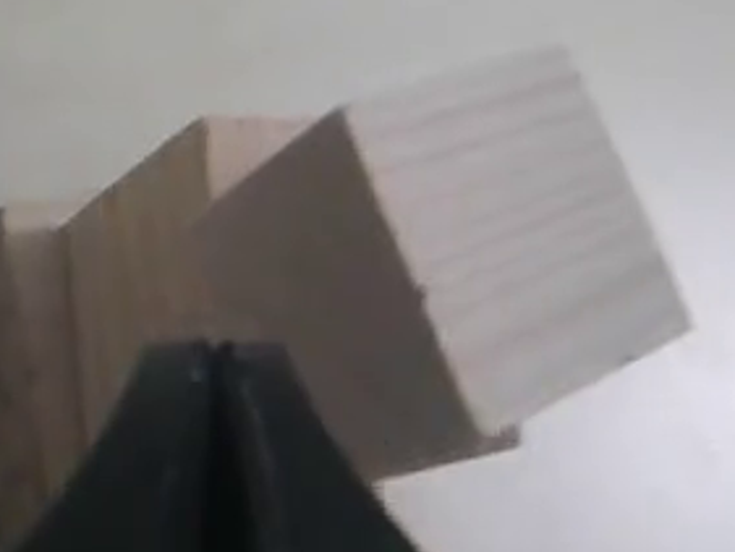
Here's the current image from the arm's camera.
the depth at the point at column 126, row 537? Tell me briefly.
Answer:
Roughly 8.4 cm from the viewpoint.
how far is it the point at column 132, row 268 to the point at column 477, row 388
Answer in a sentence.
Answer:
That's roughly 9.5 cm.
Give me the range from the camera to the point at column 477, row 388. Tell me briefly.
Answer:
17.9 cm.
